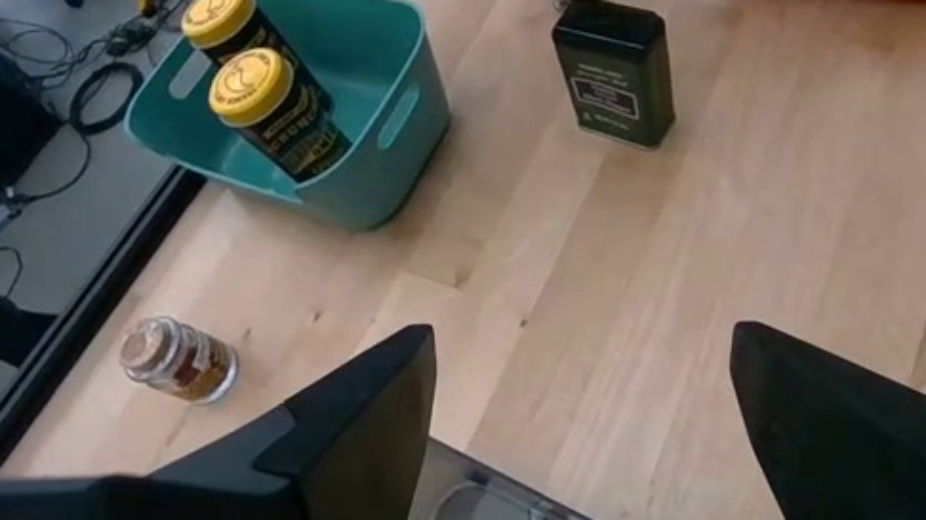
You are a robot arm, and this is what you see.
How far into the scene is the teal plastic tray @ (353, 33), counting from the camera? 17.3 in
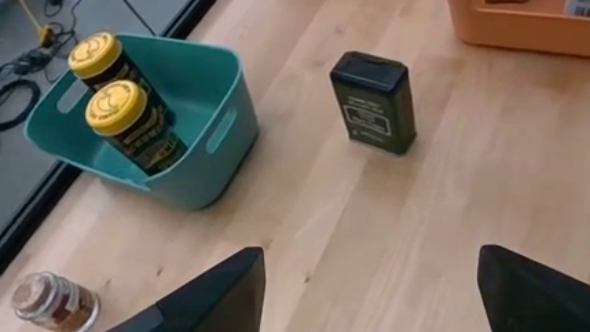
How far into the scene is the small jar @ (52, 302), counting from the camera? 13.7 in
